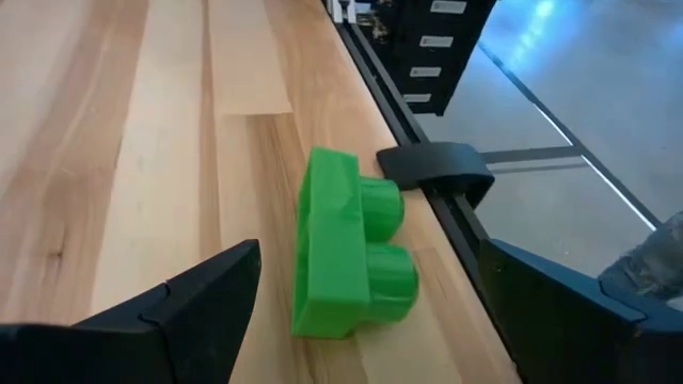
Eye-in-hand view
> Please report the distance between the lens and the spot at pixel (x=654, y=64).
238.6 cm
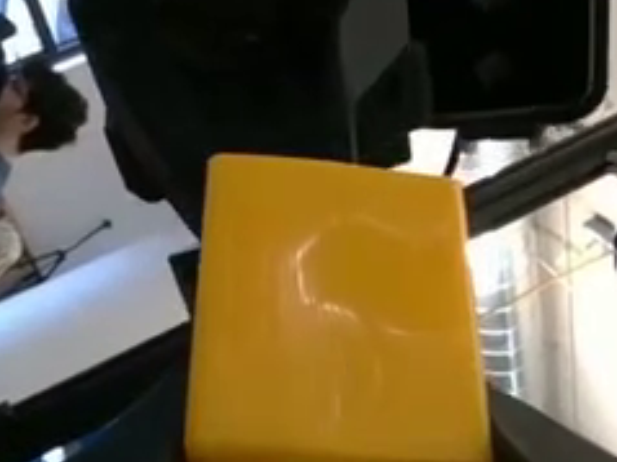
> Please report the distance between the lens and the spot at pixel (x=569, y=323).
361.1 cm
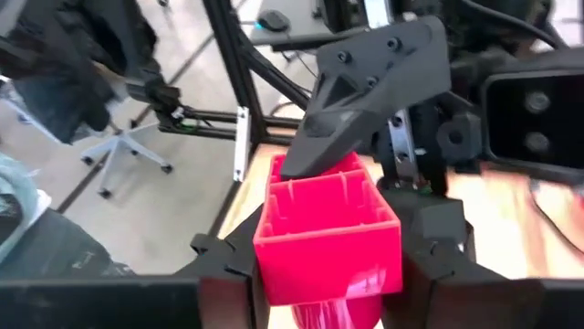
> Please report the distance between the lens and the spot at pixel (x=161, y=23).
329.0 cm
